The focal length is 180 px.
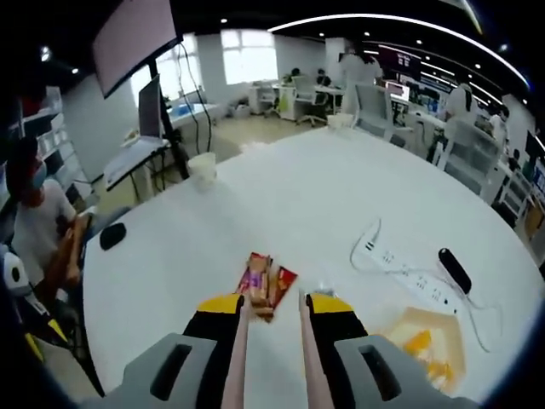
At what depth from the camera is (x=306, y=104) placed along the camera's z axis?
3204 millimetres

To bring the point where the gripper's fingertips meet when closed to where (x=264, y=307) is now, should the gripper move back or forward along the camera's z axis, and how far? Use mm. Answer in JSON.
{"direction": "forward", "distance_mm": 84}

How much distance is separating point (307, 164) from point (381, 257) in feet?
1.13

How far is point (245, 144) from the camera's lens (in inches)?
104.47

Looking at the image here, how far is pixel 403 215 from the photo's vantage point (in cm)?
33.9

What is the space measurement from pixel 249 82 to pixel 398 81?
375.2cm

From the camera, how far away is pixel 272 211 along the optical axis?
1.238 feet

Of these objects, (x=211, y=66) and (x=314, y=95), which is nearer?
(x=314, y=95)

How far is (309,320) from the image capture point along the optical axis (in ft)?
0.26

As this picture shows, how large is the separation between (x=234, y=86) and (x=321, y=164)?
15.250 ft

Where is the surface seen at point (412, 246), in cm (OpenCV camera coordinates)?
(27.1, 7.0, 27.6)

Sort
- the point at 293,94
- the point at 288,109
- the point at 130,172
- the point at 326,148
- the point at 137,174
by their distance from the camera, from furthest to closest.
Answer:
the point at 288,109, the point at 293,94, the point at 137,174, the point at 326,148, the point at 130,172

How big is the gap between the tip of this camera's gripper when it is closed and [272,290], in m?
0.12

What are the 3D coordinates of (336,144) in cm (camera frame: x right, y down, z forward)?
(23.4, -25.4, 62.6)

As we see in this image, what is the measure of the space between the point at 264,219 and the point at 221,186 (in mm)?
176

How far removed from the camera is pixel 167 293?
246mm

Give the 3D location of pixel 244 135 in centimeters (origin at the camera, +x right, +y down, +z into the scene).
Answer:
(-54.0, -133.6, 298.4)

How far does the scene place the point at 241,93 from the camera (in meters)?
3.98

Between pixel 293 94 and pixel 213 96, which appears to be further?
pixel 213 96

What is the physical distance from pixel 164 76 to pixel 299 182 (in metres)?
4.56

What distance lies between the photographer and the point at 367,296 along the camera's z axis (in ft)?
0.74

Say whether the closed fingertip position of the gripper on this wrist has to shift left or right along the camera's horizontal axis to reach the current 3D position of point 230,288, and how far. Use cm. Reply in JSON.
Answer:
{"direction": "left", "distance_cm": 8.1}

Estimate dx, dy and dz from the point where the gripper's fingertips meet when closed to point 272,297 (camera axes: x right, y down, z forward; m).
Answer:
(-0.014, 0.064, 0.102)

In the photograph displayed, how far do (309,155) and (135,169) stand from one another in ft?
1.86

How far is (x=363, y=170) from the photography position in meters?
0.48

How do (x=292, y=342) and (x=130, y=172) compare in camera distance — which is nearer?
(x=292, y=342)

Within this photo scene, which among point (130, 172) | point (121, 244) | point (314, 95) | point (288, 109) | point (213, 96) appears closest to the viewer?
point (121, 244)
